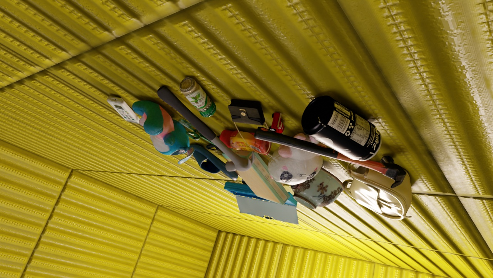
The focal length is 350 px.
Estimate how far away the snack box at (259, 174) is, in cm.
104.3
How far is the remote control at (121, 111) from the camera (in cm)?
100.6
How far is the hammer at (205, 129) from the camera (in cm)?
88.0
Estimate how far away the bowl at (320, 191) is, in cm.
101.3
